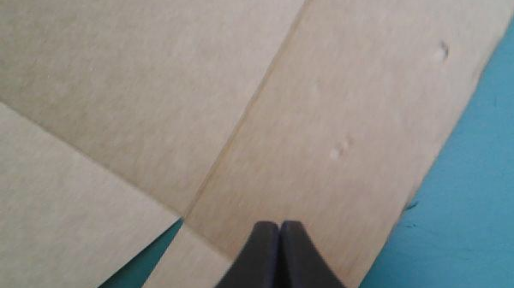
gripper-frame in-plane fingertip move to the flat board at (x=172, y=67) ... 6 centimeters to the left; 3 centimeters up
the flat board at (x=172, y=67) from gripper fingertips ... 14 centimeters
